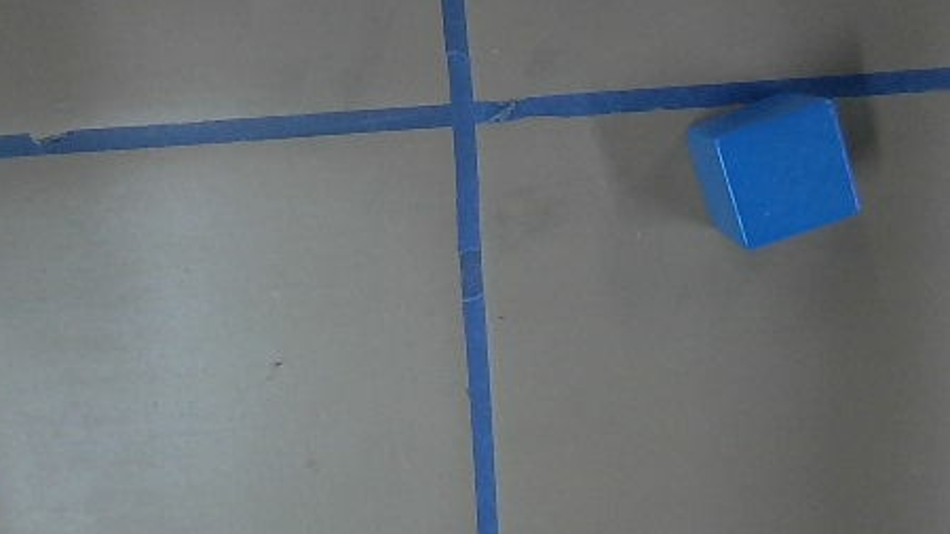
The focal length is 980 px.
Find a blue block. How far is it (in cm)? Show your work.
Pixel: (773, 165)
Edge pixels: (704, 191), (845, 147)
Size in the image = sqrt((845 - 704)**2 + (191 - 147)**2) = 148 px
True size ~ 5.9 cm
Distance from the camera = focal length * true size / size in the image = 980 * 5.9 / 148 = 39.1 cm
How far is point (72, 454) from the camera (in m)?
0.464
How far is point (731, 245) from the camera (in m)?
0.447
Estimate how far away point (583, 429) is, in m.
0.467
